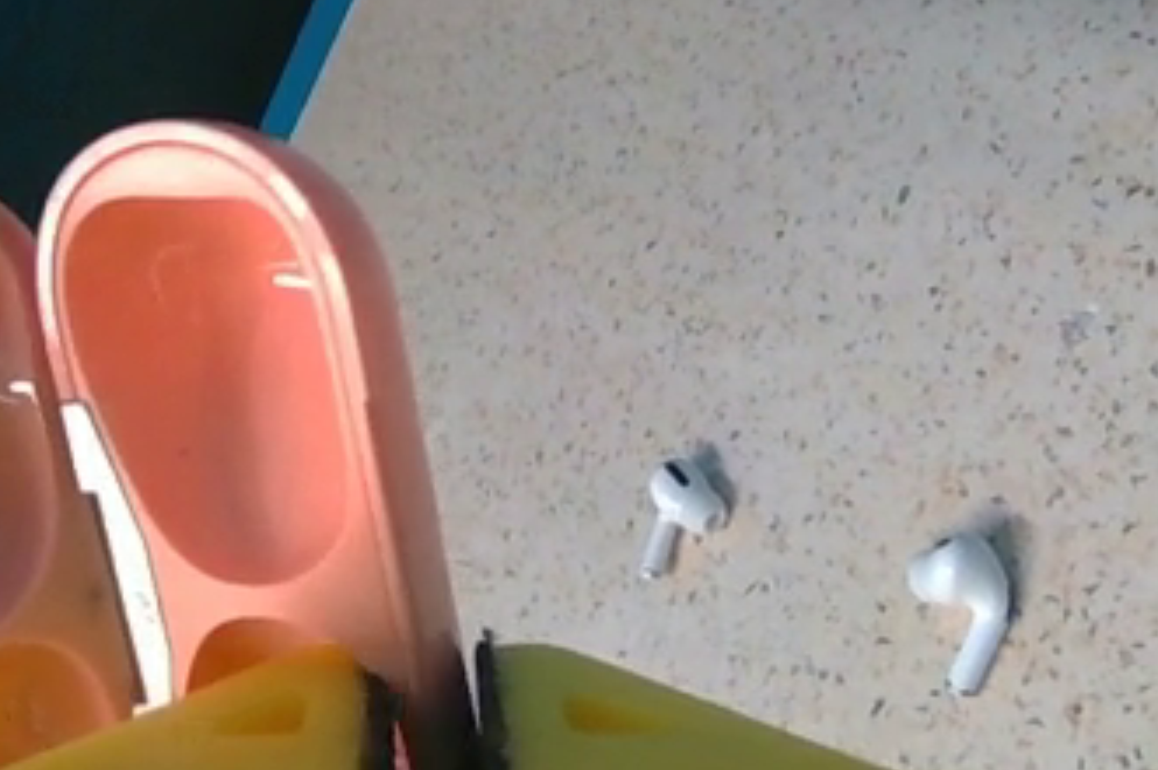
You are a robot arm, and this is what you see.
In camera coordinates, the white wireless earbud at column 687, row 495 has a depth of 36.1cm.
